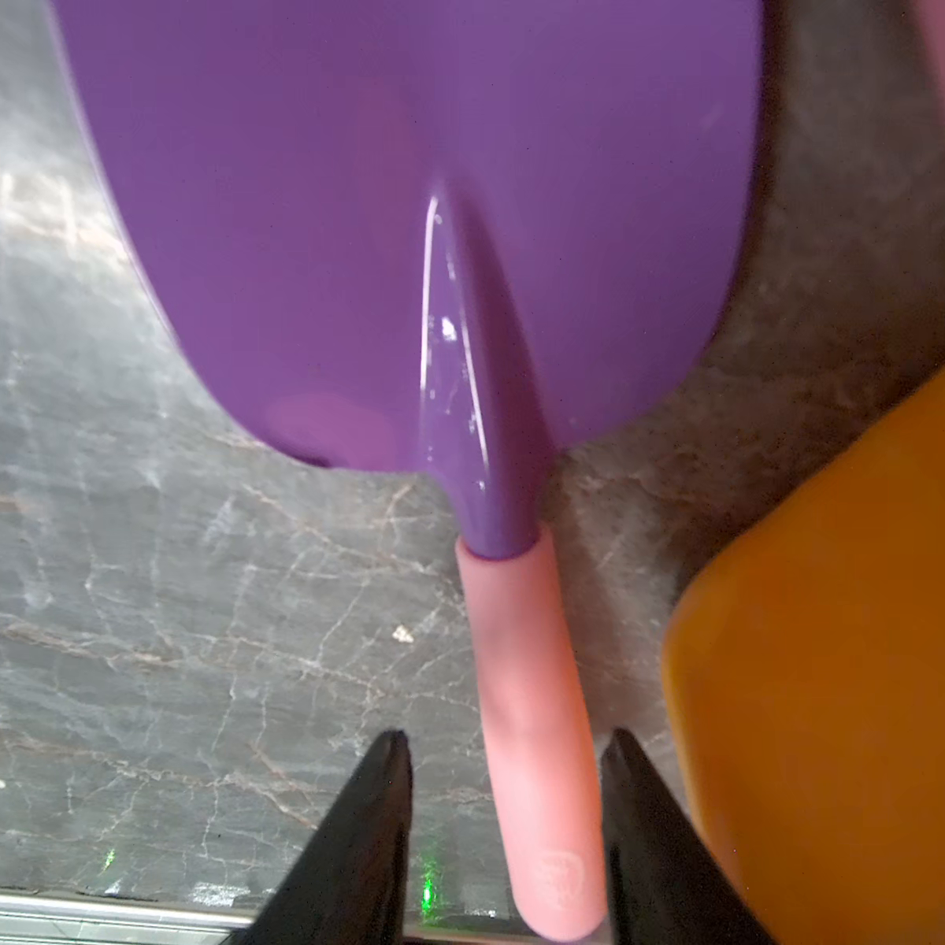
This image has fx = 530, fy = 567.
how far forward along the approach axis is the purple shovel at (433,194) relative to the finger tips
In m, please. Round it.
0.01
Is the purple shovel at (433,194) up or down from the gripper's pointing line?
up
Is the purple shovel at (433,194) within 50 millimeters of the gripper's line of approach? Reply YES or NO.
NO
